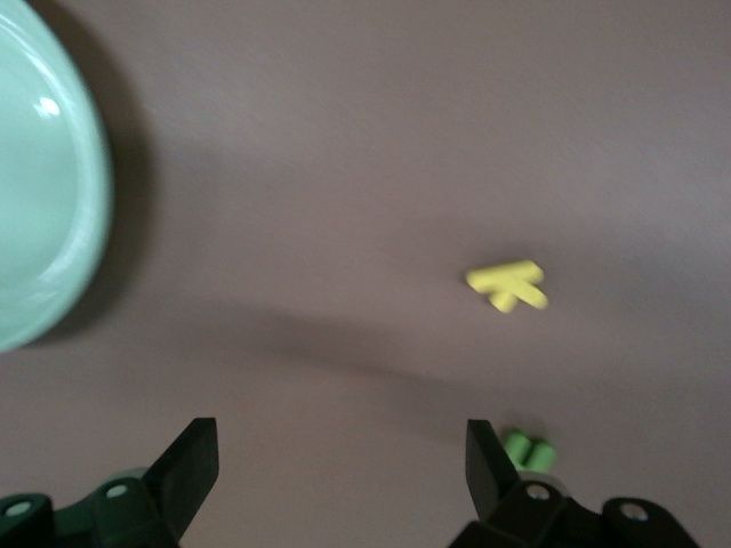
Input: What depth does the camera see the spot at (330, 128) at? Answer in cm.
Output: I'd estimate 21.5 cm.
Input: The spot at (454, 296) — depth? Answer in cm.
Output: I'd say 22.7 cm.
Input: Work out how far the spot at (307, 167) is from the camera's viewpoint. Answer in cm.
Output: It's about 22.0 cm away.
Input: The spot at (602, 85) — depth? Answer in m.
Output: 0.199 m.
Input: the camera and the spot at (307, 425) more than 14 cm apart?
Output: yes
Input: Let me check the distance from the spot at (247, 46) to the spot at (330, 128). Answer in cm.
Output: Roughly 5.5 cm in a straight line.
